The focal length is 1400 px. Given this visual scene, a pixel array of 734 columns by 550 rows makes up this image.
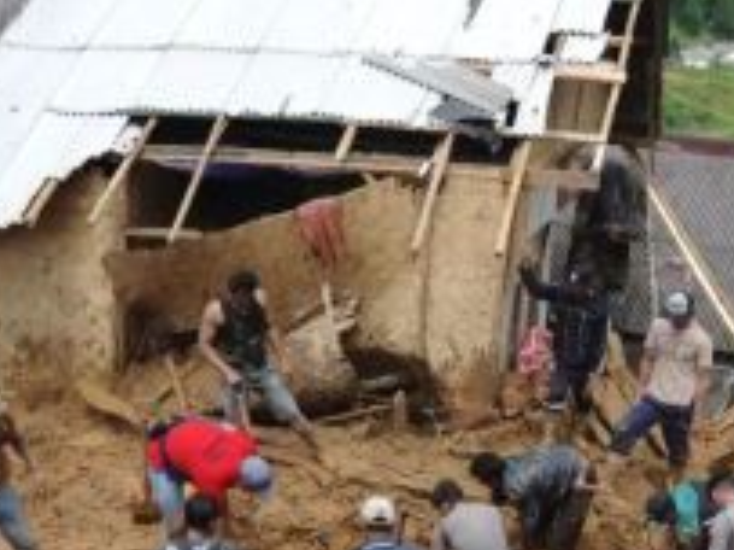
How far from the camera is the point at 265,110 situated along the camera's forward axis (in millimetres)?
12635

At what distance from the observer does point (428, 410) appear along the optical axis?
12.1 meters

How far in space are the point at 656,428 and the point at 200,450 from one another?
4.81m

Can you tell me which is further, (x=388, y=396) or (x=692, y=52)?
(x=692, y=52)

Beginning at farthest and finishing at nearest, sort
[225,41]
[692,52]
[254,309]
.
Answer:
1. [692,52]
2. [225,41]
3. [254,309]

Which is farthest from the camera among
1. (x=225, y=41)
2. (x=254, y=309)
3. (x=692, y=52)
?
(x=692, y=52)

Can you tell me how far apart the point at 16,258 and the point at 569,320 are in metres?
4.86

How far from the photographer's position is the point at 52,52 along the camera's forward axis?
13.7 metres

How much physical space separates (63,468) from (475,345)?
3521mm

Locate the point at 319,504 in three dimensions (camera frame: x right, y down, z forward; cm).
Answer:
(-34, 170, 1034)

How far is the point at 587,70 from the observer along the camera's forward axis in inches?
488

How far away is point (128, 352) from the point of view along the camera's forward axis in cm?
1251

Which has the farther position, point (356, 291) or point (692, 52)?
point (692, 52)

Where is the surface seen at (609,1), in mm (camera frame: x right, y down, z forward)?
(2294, -2559, 13253)

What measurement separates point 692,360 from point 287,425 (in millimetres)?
3304

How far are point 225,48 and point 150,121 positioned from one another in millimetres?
1224

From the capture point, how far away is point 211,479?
8.41 meters

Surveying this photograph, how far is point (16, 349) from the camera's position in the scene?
12.7 m

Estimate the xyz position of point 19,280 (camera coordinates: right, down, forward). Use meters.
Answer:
(-3.01, 0.06, 12.59)

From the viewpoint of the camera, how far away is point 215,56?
13.4m

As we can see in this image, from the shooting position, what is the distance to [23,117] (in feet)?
42.6

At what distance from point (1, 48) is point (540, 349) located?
5.90m
